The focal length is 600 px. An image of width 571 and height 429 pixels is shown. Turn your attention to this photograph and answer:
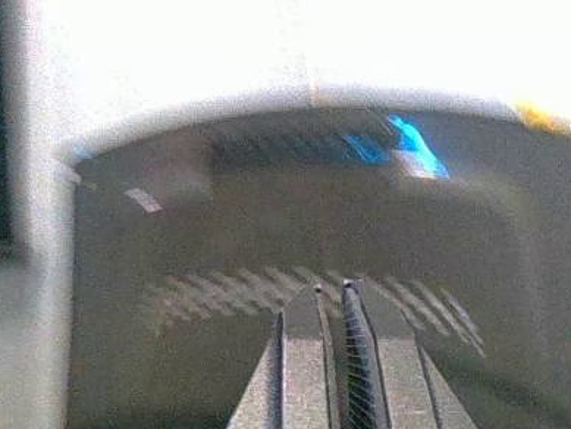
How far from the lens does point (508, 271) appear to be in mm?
417

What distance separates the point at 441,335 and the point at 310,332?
37.0 cm

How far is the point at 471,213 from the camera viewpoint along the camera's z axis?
0.423 m

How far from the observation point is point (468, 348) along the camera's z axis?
1.399ft

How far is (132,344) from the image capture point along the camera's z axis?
19.39 inches

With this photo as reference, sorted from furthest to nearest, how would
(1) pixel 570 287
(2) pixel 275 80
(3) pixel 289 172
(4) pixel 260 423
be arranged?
(2) pixel 275 80 > (3) pixel 289 172 > (1) pixel 570 287 > (4) pixel 260 423

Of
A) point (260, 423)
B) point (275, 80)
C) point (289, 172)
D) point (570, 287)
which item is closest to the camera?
point (260, 423)

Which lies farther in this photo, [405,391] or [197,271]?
[197,271]

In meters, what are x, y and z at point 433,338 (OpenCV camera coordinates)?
(0.109, 0.090, 0.434)

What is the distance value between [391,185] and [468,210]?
0.058 metres

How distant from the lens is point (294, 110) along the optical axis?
17.72 inches

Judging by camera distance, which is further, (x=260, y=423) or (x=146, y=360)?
(x=146, y=360)

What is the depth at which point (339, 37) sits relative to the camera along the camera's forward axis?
1.968ft

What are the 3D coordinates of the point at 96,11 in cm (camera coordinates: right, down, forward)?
(-21.5, -23.1, 66.5)

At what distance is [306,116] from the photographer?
0.448 metres

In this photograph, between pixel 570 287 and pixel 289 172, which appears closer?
pixel 570 287

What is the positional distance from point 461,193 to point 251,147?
0.527 ft

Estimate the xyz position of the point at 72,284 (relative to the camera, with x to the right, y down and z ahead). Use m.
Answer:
(-0.182, 0.059, 0.501)

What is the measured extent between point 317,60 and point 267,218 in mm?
220

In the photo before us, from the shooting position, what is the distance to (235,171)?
0.466m

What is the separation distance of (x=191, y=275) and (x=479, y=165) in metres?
0.238

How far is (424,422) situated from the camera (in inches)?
2.94

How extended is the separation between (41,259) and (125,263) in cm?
24.2
